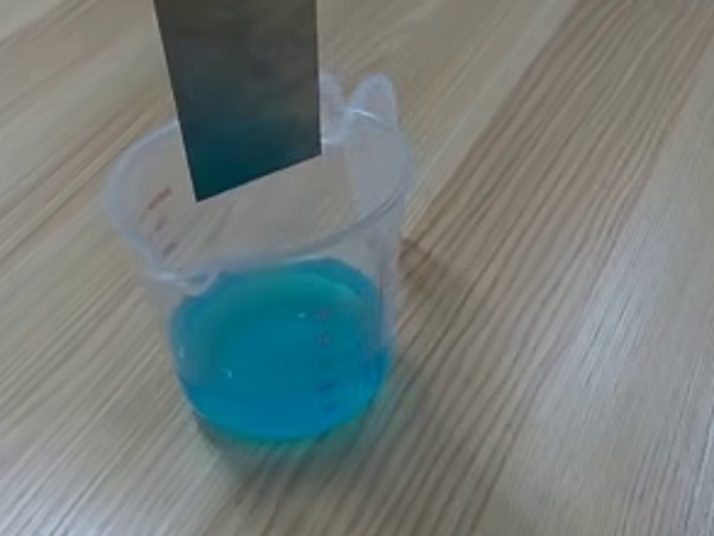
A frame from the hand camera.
Of pixel (254,281) and pixel (498,366), the one nearer the lens is pixel (254,281).
In this photo, of pixel (67,325) and pixel (274,74), the more distant one is pixel (67,325).
In camera coordinates, pixel (45,252) has a depth of 0.422 m.
The z-distance from the camera to pixel (420,157) is 0.461 m.
Pixel (166,115) lies at roughly 0.513 m from the camera.
distance from pixel (498,366) to pixel (166,115) is roughly 0.254 m
